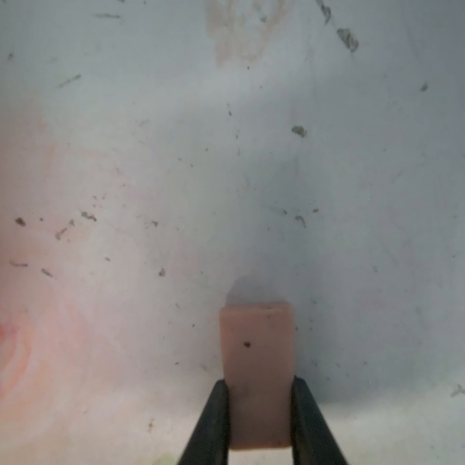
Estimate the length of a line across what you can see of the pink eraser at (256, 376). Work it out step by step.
Physical size ≈ 2.3 cm
Endpoints: (224, 378), (294, 374)
Size in the image = √((294 - 224)² + (378 - 374)²) = 70 px
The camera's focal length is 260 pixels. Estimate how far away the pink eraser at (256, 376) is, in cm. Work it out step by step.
Distance from the camera = focal length × physical size / size in the image = 260 × 2.3 / 70 = 8.5 cm
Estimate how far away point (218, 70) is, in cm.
9.2
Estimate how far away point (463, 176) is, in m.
0.092
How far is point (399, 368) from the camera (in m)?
0.097
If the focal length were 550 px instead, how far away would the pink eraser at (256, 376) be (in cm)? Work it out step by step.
Distance from the camera = focal length × physical size / size in the image = 550 × 2.3 / 70 = 18.1 cm
